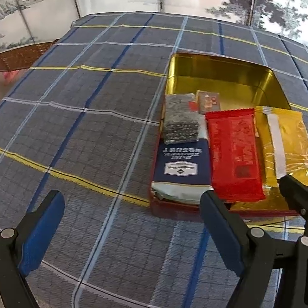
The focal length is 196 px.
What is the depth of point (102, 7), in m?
0.945
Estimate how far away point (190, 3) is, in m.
0.816
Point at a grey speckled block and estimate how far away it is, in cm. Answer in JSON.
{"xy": [180, 117], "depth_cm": 18.7}
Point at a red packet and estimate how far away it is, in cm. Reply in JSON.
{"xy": [232, 155], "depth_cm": 16.8}
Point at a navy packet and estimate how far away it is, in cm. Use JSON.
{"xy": [180, 168], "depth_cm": 17.3}
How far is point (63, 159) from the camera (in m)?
0.251
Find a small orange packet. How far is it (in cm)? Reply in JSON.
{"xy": [209, 101], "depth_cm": 24.8}
